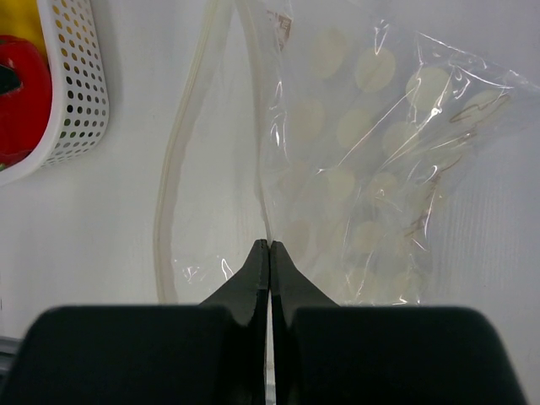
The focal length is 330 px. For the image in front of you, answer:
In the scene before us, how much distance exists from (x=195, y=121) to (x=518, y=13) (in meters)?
0.281

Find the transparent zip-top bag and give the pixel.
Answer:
[371, 169]

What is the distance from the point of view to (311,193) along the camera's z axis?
29.6 centimetres

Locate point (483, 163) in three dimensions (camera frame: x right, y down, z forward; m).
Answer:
(0.169, -0.035, 0.264)

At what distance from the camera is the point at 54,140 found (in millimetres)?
263

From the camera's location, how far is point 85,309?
0.113 ft

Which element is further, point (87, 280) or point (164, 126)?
point (87, 280)

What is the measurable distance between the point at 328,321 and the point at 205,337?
1.2 cm

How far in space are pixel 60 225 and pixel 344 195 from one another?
320mm

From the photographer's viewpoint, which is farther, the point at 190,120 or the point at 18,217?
the point at 18,217

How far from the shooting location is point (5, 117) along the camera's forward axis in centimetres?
25.3

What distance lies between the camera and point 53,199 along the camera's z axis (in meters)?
0.374

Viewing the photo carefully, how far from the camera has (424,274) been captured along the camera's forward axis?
0.283 meters

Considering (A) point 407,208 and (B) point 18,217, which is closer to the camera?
(A) point 407,208

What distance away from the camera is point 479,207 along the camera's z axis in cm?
26.8

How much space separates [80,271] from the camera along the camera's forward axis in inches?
14.74

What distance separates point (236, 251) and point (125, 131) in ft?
0.564

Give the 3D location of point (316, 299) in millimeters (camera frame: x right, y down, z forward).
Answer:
(11, 23, 82)
